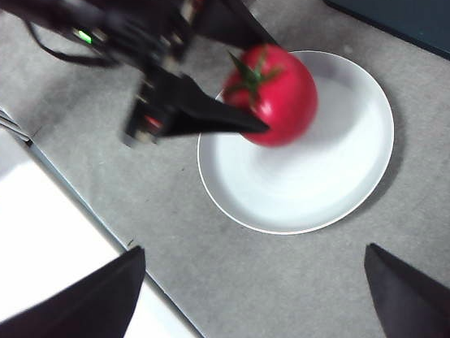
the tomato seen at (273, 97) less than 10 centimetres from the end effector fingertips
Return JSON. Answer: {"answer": false}
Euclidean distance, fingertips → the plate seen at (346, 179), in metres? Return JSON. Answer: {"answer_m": 0.219}
